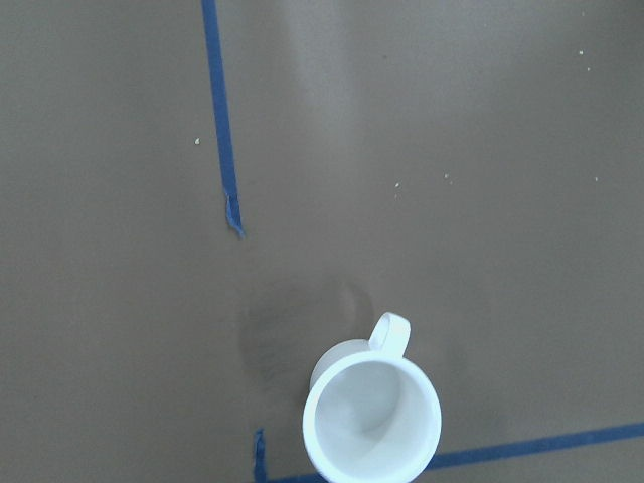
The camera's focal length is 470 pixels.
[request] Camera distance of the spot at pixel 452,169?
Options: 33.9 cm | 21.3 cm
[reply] 33.9 cm
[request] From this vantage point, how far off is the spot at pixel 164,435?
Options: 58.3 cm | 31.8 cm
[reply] 31.8 cm
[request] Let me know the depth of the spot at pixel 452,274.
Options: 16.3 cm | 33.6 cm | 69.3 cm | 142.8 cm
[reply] 33.6 cm
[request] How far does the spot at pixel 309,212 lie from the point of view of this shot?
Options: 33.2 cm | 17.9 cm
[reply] 33.2 cm
